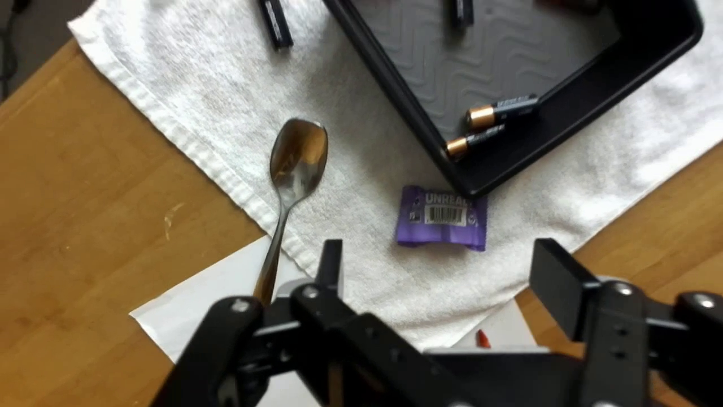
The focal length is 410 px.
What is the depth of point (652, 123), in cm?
30.7
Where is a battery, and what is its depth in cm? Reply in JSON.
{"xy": [276, 22], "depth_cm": 26.3}
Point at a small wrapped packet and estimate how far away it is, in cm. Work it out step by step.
Position in the image: (442, 228)
Endpoints: (398, 215), (486, 221)
Apparent span = sqrt((486 - 398)^2 + (221 - 215)^2) = 88 px
Physical span: about 6.9 cm
Depth = focal length * physical span / apparent span = 410 * 6.9 / 88 = 32.1 cm
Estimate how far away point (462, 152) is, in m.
0.298
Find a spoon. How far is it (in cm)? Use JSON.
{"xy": [299, 164], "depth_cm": 29.0}
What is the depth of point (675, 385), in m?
0.116
